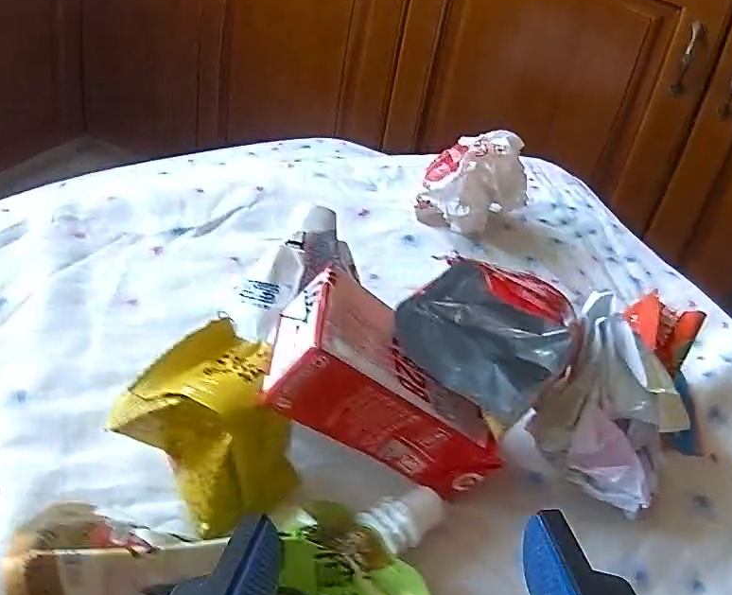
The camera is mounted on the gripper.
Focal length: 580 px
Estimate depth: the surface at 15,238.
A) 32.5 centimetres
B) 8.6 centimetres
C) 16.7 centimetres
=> A
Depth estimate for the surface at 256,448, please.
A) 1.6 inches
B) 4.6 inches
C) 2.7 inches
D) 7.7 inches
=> D
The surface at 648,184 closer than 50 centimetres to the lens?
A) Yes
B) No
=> B
